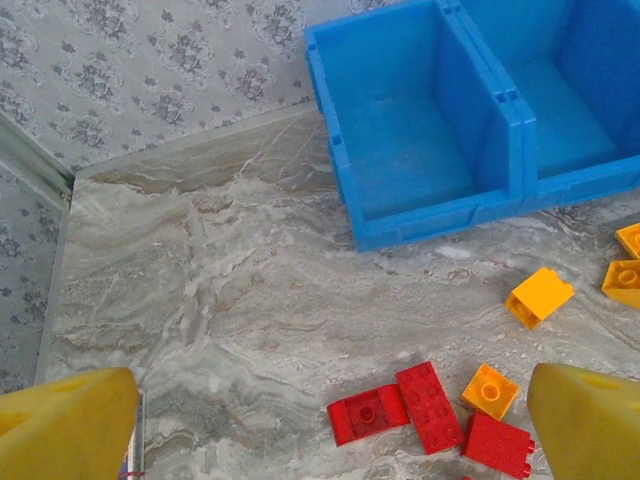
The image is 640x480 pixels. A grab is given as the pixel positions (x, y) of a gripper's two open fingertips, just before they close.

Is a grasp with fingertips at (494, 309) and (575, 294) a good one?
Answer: Yes

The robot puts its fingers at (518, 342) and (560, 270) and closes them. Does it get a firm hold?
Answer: Yes

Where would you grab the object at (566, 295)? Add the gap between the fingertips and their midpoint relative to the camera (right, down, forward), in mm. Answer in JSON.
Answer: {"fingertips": [[511, 279], [560, 325]], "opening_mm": 54, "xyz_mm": [185, 53, 343]}

